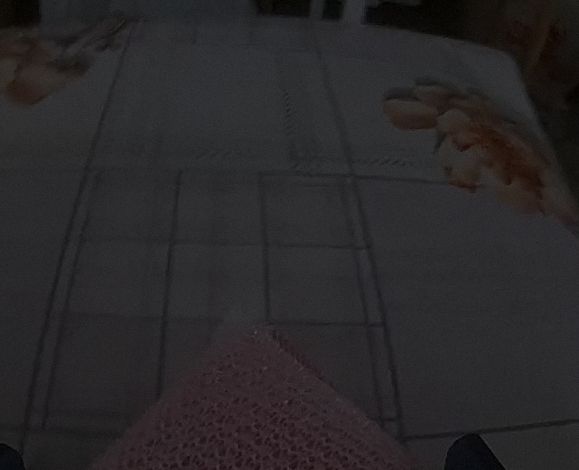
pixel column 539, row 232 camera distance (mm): 191
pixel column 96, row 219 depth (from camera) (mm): 162
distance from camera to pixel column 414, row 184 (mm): 194
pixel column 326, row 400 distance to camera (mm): 117
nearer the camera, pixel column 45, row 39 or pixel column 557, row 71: pixel column 45, row 39
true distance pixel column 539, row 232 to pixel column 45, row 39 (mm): 261
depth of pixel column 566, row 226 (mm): 203
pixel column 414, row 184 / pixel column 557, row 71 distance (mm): 1322
